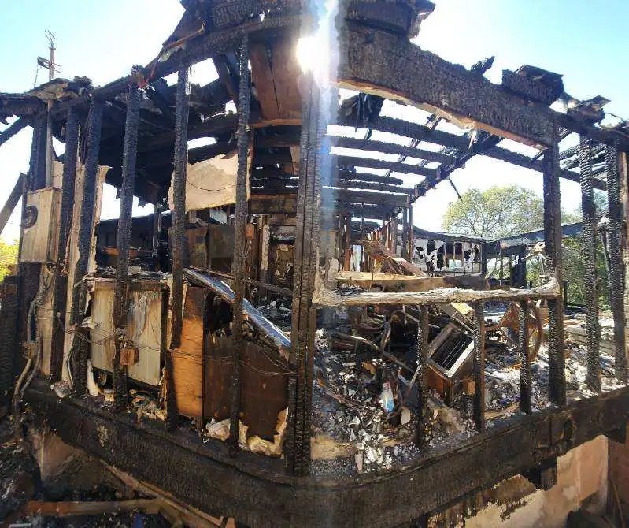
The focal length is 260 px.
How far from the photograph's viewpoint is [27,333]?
3.85 metres

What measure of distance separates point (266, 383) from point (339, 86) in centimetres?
282

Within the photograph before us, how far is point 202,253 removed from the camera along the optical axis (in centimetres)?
519

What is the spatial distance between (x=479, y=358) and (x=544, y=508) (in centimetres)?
311

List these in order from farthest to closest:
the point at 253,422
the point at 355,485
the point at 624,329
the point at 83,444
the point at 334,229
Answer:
the point at 334,229
the point at 624,329
the point at 83,444
the point at 253,422
the point at 355,485

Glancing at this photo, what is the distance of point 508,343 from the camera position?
16.2ft

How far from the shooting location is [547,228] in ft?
11.5

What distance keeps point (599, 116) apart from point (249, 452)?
5.87 m

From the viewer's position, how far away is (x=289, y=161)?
552cm

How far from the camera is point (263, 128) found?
183 inches

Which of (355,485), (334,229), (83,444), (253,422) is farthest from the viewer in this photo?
(334,229)

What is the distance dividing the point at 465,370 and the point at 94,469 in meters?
5.08

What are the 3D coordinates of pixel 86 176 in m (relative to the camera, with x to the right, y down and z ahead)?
(-3.06, -1.18, 3.53)

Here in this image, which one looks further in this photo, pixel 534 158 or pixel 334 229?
pixel 334 229

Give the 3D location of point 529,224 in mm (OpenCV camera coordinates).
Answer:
(20657, -3821, 25344)

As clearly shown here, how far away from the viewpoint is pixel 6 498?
331 centimetres

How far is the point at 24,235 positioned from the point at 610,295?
30.6 feet

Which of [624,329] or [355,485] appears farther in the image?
[624,329]

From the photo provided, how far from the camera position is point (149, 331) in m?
2.98

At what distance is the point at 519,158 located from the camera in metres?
4.43

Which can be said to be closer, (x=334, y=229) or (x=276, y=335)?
(x=276, y=335)

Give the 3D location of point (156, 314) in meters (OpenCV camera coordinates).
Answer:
(-1.76, 0.56, 2.93)

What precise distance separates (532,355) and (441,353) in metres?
1.68
